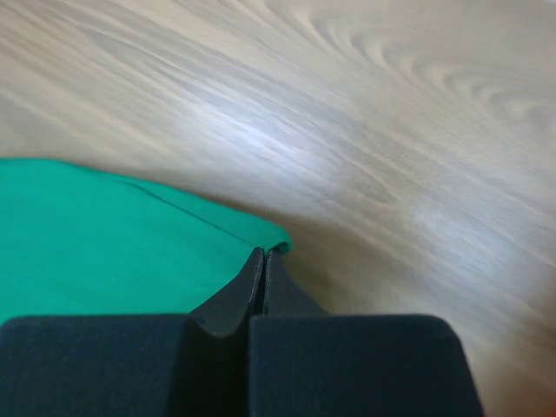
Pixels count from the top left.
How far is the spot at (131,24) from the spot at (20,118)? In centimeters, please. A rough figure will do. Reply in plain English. The 3D distance between the spot at (131,24) and the spot at (20,118) comes to 14 cm.
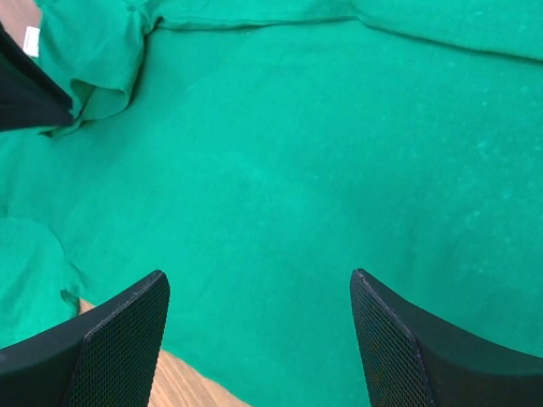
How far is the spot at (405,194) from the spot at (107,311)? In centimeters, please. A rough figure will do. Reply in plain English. The 3D distance between the spot at (405,194) and the spot at (107,311) comes to 20 cm.
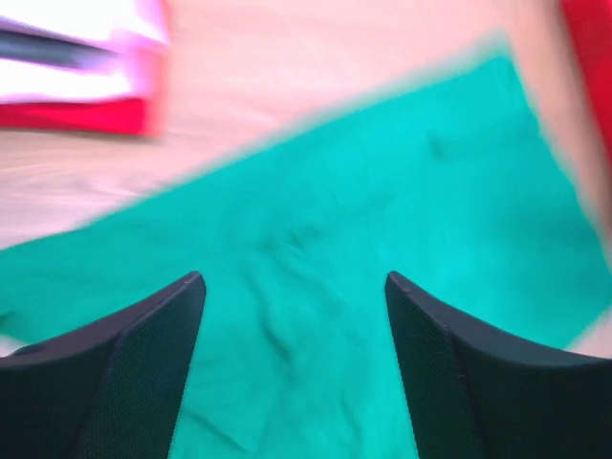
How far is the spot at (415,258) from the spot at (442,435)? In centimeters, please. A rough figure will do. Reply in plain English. The 3D distance between the spot at (415,258) and the spot at (442,435) comes to 32 cm.
